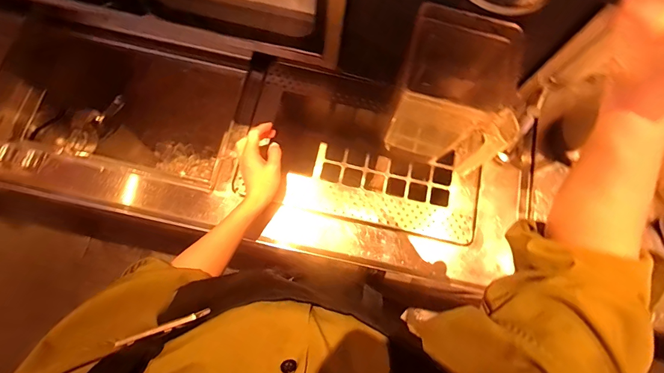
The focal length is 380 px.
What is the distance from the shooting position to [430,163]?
68.3 cm

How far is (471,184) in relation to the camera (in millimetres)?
679

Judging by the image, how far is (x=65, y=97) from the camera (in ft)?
2.523

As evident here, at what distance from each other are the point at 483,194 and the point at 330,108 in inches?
12.67

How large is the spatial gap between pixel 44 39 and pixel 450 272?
0.863m

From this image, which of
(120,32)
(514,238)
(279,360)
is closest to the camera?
(279,360)

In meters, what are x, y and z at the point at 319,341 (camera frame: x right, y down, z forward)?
(-0.010, 0.114, 0.277)

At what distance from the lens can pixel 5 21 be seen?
0.703 meters

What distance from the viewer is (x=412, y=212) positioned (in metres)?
0.657

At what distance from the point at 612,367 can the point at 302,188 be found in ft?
1.597

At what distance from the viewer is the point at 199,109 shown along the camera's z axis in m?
1.062

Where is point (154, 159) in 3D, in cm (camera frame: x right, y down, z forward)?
(-47.1, -7.3, 99.7)

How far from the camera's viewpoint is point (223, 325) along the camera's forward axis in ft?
0.935

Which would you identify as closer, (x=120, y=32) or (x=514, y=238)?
(x=514, y=238)

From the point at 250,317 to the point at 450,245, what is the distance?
1.440 feet

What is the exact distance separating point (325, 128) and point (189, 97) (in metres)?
0.527

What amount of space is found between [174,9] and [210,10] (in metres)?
0.064

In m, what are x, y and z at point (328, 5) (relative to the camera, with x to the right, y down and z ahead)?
(-0.006, -0.262, 0.543)

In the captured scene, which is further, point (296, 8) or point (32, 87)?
point (32, 87)

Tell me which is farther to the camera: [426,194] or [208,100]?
[208,100]

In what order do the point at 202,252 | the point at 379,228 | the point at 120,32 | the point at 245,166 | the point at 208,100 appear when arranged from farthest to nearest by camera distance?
1. the point at 208,100
2. the point at 120,32
3. the point at 379,228
4. the point at 245,166
5. the point at 202,252

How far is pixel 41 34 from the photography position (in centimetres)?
71.2

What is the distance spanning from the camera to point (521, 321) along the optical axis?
0.293 m
